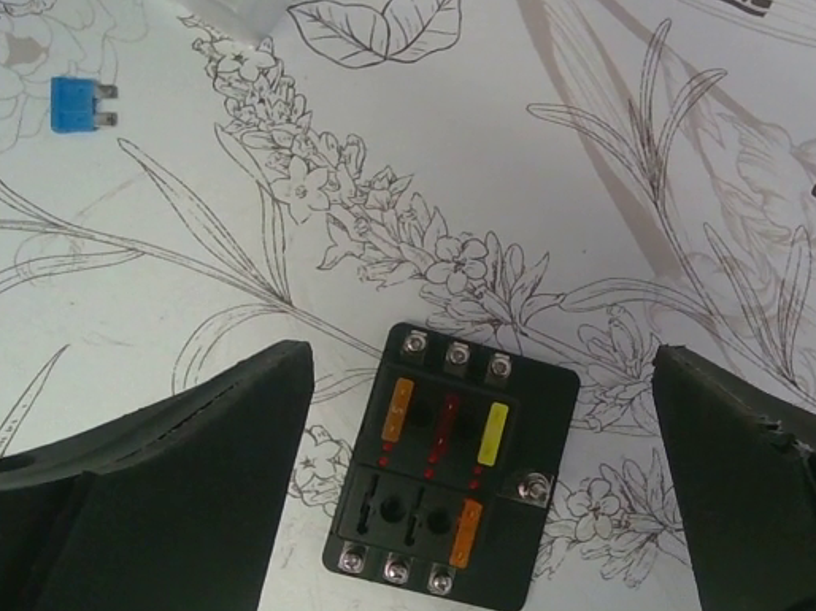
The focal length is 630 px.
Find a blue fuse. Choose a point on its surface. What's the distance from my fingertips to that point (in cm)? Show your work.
Where the fingertips would meet: pixel (468, 358), depth ≈ 14.9 cm
Blue fuse: pixel (76, 97), depth ≈ 21.3 cm
Ahead = object depth - fingertip depth = 21.3 - 14.9 = 6.4 cm
Right of the fingertips ≈ -13.8 cm
Down from the fingertips ≈ -8.2 cm
Straight-line distance = sqrt(ahead^2 + right^2 + down^2) = sqrt(6.4^2 + (-13.8)^2 + (-8.2)^2) = 17.3 cm
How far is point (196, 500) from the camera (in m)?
0.091
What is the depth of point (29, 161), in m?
0.210
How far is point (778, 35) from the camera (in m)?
0.259
